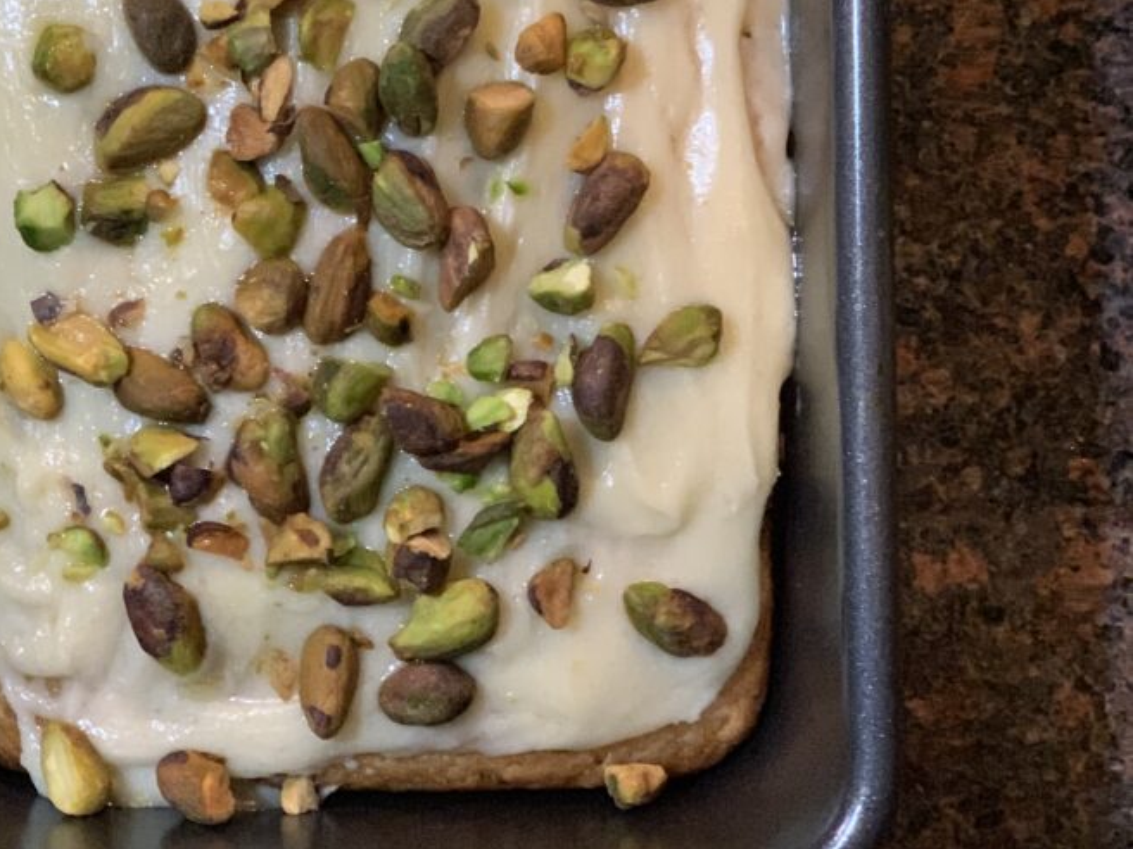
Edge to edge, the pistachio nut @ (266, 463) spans 1.0 cm.
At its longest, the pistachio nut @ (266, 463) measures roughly 1.7 cm.
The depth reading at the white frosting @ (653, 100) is 38.3 cm.
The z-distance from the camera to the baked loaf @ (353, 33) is 38.4 cm.
